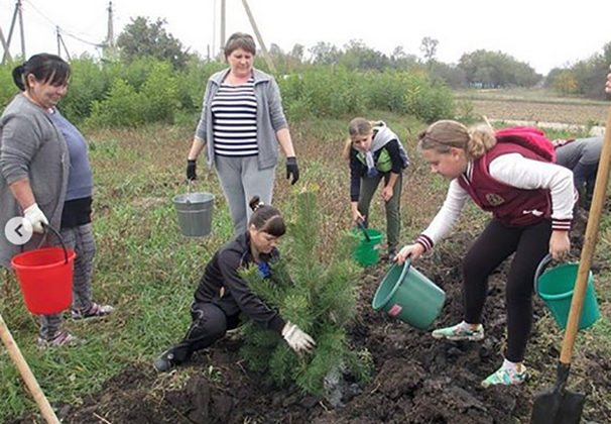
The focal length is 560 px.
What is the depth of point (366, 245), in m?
4.406
